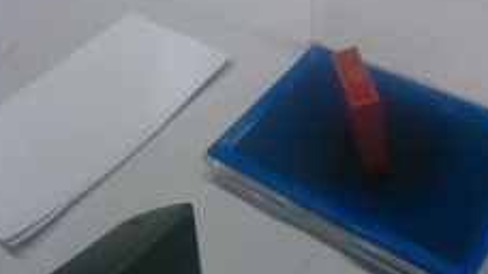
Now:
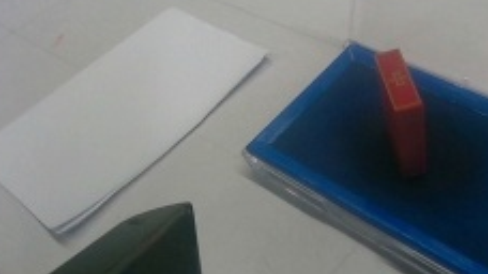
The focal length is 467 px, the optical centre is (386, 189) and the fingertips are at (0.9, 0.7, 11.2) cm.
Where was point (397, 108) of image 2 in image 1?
[354, 104]
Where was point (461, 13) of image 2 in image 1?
[420, 13]
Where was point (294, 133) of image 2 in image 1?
[256, 135]
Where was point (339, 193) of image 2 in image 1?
[302, 194]
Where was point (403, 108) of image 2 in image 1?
[360, 104]
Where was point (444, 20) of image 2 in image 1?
[403, 20]
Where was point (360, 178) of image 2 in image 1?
[323, 178]
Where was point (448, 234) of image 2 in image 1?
[411, 230]
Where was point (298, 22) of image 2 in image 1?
[260, 26]
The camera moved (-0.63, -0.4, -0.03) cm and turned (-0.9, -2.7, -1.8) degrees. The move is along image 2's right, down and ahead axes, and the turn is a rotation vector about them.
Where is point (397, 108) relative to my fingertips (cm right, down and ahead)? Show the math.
Match in image 1: (354, 104)
Lens distortion: small
Corrected for the turn = (354, 104) rotated by (0.9, 2.7, 1.8) degrees = (379, 96)
Disparity in x = 379 - 397 = -18 px
Pixels from centre = 379 - 386 = -7 px
Depth = (focal length · move right - pixels from centre · move ahead) / disparity = (467 · (-0.63) - (-7) · (-0.03)) / (-18) = (-294.21 - 0.21) / (-18) = -294.42 / (-18) = 16.4 cm
Right of the camera = (x - centre x) · depth / focal length = (397 - 386) · 16.4 / 467 = 0.4 cm
Down from the camera = (y - centre y) · depth / focal length = (108 - 189) · 16.4 / 467 = -2.8 cm
Offset = (right, down, depth) - fingertips = (0.4, -2.8, 16.4) - (0.9, 0.7, 11.2) = (-0.5, -3.5, 5.2) cm
Is that point where the fingertips would close? no
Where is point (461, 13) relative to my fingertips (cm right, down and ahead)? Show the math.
Match in image 1: (420, 13)
Lens distortion: small
Corrected for the turn = (420, 13) rotated by (0.9, 2.7, 1.8) degrees = (448, 5)
Disparity in x = 448 - 461 = -13 px
Pixels from centre = 448 - 386 = 62 px
Depth = (focal length · move right - pixels from centre · move ahead) / disparity = (467 · (-0.63) - 62 · (-0.03)) / (-13) = (-294.21 - (-1.86)) / (-13) = -292.35 / (-13) = 22.5 cm
Right of the camera = (x - centre x) · depth / focal length = (461 - 386) · 22.5 / 467 = 3.6 cm
Down from the camera = (y - centre y) · depth / focal length = (13 - 189) · 22.5 / 467 = -8.5 cm
Offset = (right, down, depth) - fingertips = (3.6, -8.5, 22.5) - (0.9, 0.7, 11.2) = (2.7, -9.2, 11.3) cm
Is that point where the fingertips would close? no
